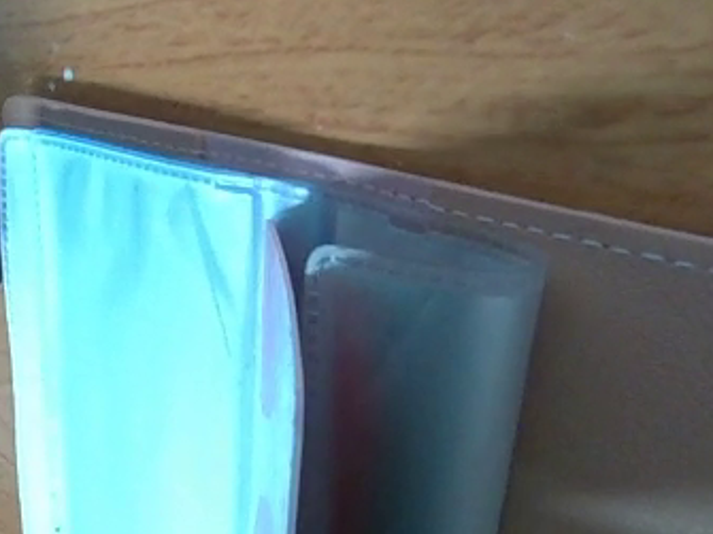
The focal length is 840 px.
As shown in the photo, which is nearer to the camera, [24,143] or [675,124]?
[675,124]

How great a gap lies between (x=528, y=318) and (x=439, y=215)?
17 mm

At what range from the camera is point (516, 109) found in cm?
9.3

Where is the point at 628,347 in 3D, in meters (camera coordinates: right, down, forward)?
(0.027, 0.008, 0.086)

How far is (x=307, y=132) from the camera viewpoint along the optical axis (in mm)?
114

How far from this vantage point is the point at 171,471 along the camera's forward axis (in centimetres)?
13.6

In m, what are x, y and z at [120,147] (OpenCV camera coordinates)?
(-0.039, -0.019, 0.135)

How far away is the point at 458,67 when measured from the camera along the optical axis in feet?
0.317

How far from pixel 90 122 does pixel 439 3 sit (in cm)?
7.8

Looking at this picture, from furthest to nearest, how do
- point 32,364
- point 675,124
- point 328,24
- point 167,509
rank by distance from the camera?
1. point 32,364
2. point 167,509
3. point 328,24
4. point 675,124

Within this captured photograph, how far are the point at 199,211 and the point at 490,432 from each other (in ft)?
0.179

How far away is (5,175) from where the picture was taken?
5.93 inches

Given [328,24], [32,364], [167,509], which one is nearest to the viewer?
[328,24]

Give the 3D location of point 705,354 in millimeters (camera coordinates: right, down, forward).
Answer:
(33, 8, 82)

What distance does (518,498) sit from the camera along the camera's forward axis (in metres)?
0.098

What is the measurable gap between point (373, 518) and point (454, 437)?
1.5cm

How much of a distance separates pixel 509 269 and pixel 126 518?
94 millimetres

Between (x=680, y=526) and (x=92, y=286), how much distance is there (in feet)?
0.330

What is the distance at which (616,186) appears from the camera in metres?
0.086

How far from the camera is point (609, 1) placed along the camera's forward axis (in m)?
0.084

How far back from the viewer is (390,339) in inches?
3.77

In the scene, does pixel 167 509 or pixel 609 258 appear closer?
pixel 609 258
